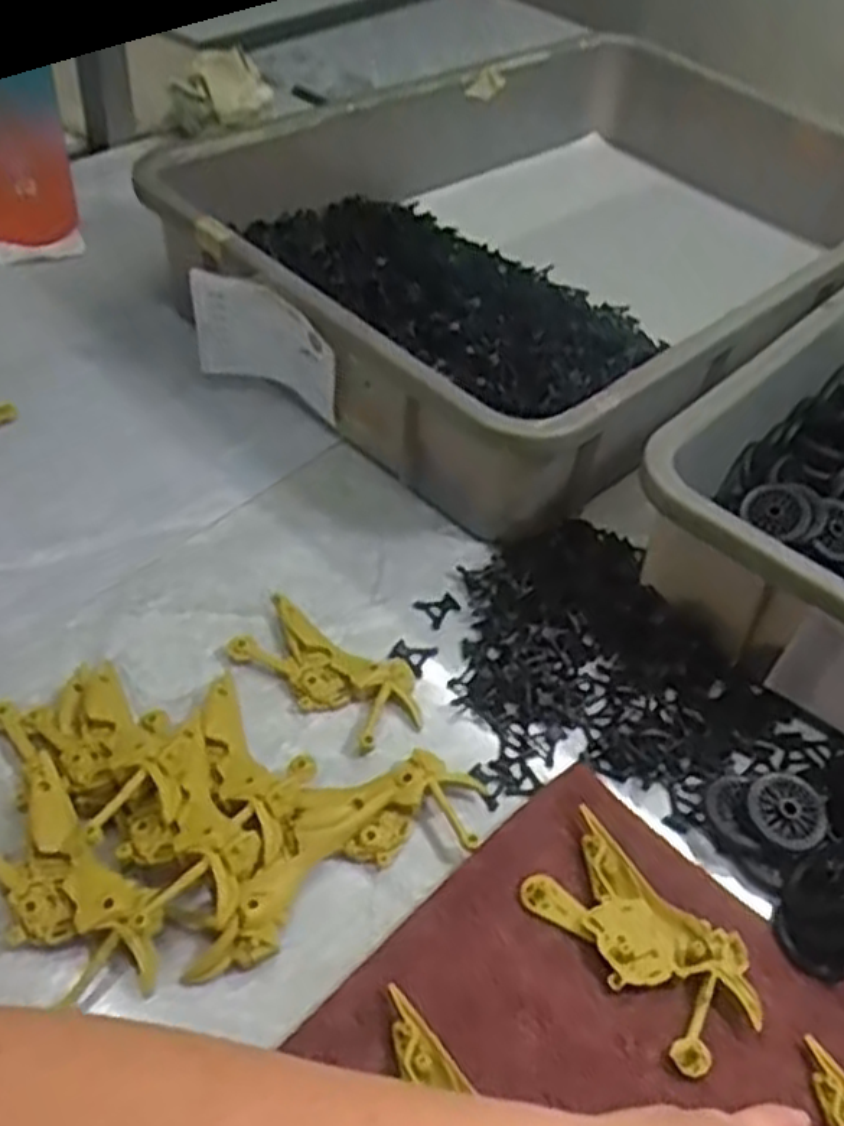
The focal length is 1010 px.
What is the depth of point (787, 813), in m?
0.449
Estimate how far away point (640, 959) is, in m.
0.408
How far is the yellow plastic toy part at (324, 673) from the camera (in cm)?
49.6
